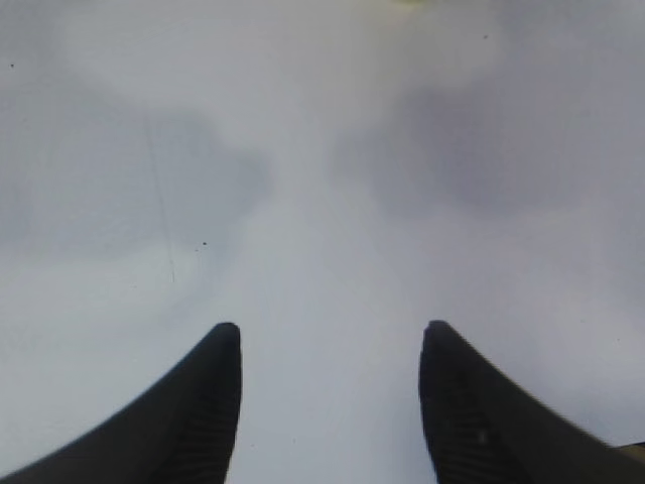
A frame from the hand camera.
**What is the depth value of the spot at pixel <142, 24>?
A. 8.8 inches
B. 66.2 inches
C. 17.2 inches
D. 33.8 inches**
A. 8.8 inches

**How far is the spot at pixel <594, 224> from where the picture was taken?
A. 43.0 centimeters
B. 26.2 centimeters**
B. 26.2 centimeters

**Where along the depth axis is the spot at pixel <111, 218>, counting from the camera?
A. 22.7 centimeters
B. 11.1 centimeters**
A. 22.7 centimeters

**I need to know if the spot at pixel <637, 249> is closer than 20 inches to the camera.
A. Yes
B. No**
A. Yes

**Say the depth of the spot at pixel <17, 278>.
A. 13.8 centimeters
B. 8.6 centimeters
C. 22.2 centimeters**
C. 22.2 centimeters

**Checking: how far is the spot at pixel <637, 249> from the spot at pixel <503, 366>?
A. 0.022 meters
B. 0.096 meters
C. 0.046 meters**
B. 0.096 meters

